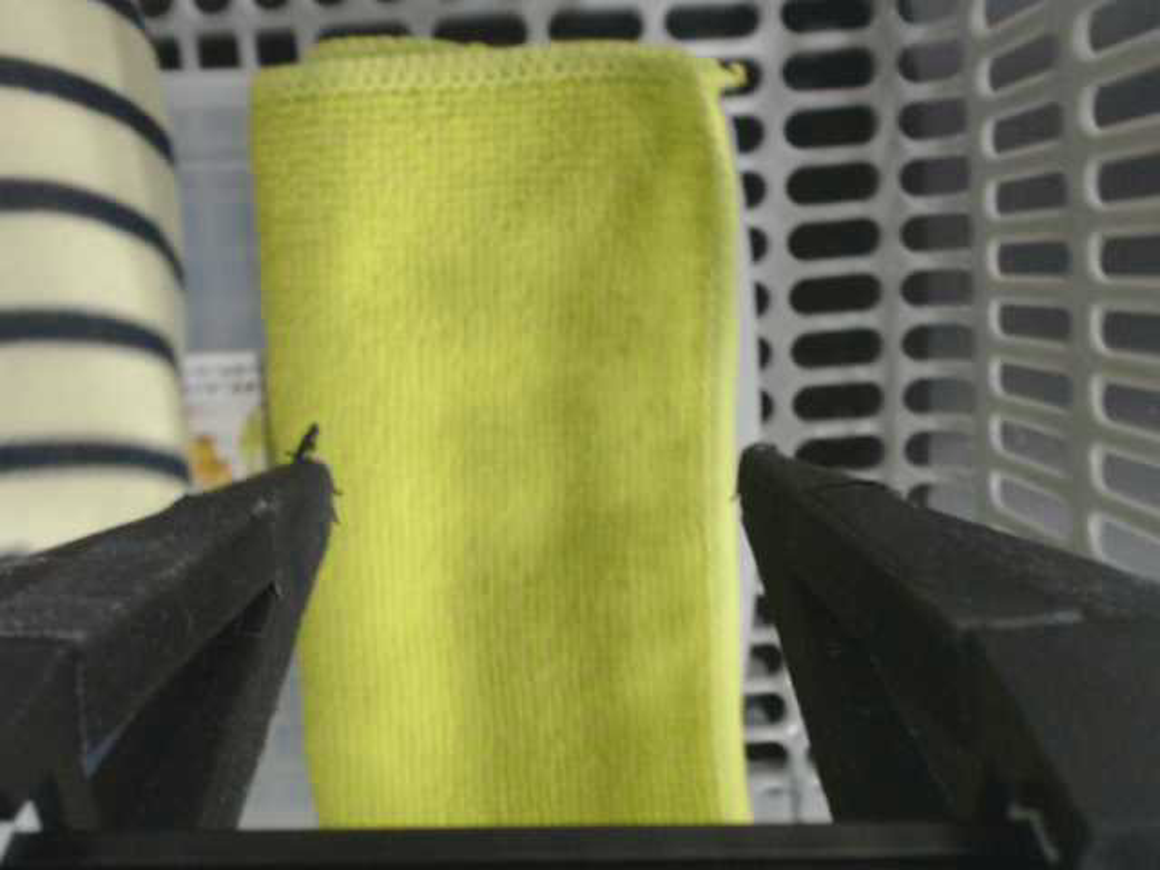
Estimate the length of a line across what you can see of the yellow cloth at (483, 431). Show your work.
Actual span: about 8.4 cm
Edge pixels: (269, 435), (735, 428)
Span in pixels = sqrt((735 - 269)^2 + (435 - 428)^2) = 466 px
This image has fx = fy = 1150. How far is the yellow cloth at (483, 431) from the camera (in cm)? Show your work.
Depth = focal length * actual span / span in pixels = 1150 * 8.4 / 466 = 20.7 cm
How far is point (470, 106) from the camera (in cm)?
20.1
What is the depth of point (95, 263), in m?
0.19
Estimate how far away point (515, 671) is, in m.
0.21
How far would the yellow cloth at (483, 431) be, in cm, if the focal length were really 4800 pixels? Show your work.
Depth = focal length * actual span / span in pixels = 4800 * 8.4 / 466 = 86.5 cm
